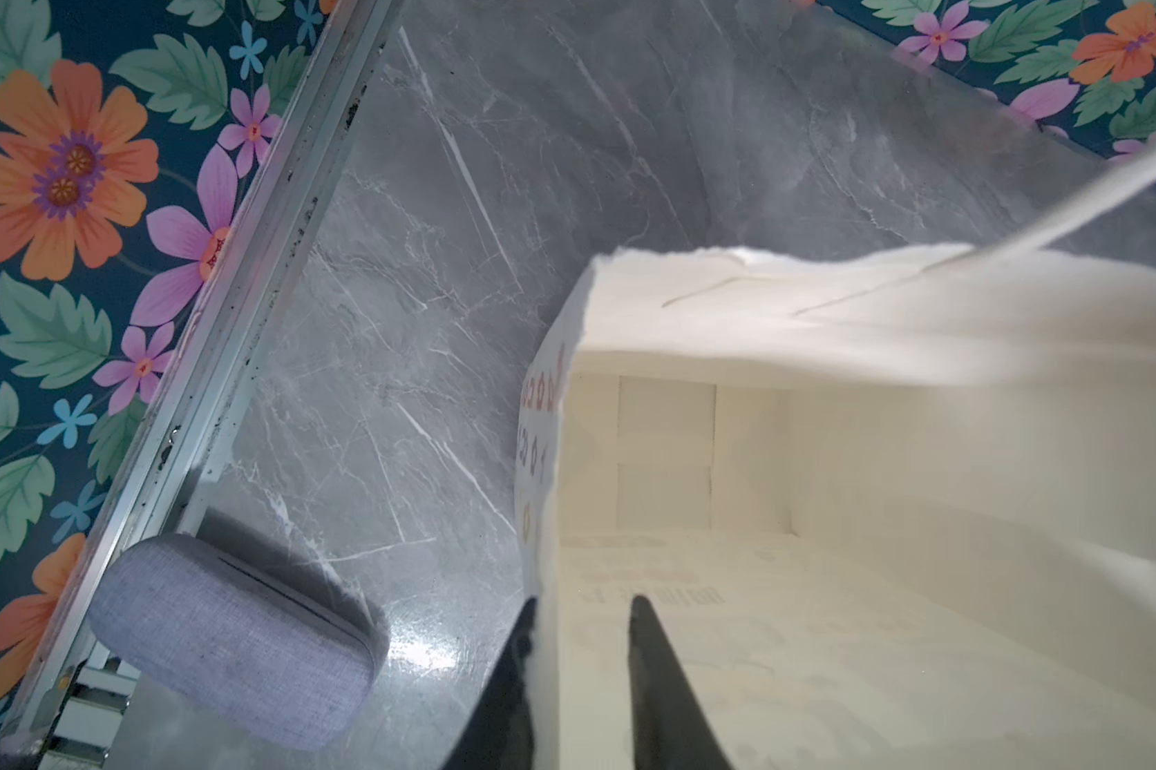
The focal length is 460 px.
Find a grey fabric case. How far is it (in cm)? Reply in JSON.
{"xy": [240, 644], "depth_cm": 25.9}
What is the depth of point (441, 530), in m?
0.317
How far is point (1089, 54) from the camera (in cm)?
39.4
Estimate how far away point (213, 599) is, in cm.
26.0
